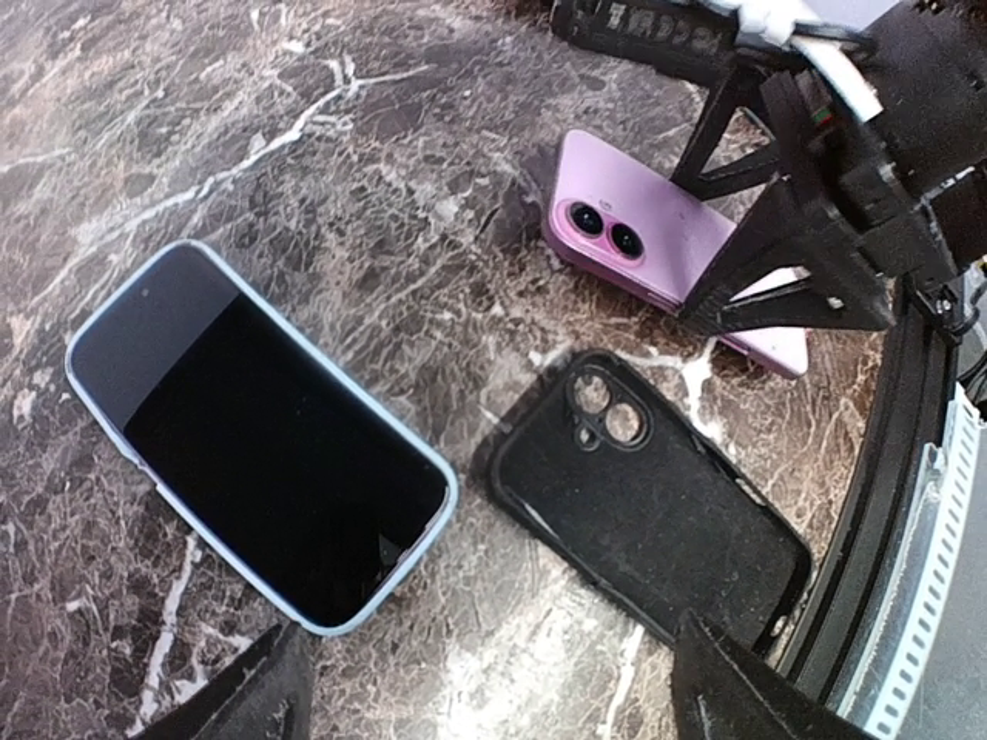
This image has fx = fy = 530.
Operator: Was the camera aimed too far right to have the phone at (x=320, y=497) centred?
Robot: yes
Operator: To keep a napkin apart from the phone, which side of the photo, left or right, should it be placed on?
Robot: right
